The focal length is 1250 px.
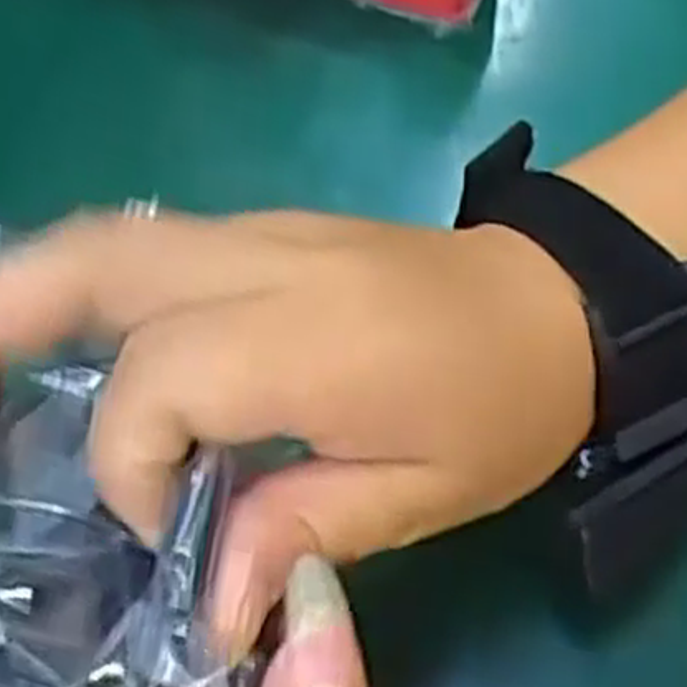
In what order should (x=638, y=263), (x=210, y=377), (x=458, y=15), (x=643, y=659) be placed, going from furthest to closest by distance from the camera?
(x=458, y=15)
(x=643, y=659)
(x=638, y=263)
(x=210, y=377)

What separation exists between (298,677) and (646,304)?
10.4cm

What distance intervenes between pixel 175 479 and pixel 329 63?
219 mm

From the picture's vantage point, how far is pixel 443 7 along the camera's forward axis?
1.301 ft

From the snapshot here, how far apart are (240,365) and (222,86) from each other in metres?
0.209

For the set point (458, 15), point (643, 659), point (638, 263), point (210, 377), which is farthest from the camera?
point (458, 15)

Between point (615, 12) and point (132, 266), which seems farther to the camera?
point (615, 12)

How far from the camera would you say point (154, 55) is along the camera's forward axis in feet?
1.307

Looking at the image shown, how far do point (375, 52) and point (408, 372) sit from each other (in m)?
0.206

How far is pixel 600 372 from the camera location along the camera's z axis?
0.260 metres

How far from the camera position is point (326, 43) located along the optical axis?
0.403m

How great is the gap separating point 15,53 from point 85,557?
23.8 centimetres

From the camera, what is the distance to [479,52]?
39.8 centimetres

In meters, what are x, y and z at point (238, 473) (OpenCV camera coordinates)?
(-0.018, 0.023, 0.227)

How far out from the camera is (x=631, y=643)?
0.350m

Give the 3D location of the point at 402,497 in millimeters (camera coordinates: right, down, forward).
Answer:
(11, 28, 231)

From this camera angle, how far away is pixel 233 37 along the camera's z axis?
1.335ft

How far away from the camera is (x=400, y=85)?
1.305 ft

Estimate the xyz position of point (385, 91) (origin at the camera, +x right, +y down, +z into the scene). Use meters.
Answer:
(0.013, -0.081, 0.397)

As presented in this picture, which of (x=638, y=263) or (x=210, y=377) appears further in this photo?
(x=638, y=263)

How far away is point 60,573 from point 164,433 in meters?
0.032

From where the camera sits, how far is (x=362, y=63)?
1.313 ft

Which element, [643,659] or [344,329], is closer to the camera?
[344,329]
